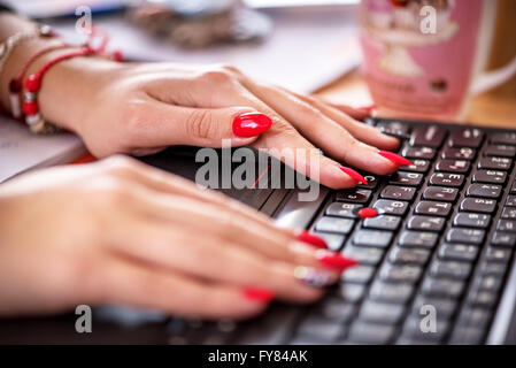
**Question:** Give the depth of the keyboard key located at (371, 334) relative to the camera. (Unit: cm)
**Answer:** I'd say 32.3 cm.

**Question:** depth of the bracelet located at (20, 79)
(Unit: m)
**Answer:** Around 0.515 m.

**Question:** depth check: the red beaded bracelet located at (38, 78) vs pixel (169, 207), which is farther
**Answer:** Looks like the red beaded bracelet located at (38, 78).

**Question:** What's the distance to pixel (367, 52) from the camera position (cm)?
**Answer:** Pixel (367, 52) sits about 52.6 cm away.

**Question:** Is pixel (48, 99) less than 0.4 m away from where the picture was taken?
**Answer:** no

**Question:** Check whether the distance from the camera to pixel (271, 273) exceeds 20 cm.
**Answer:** yes

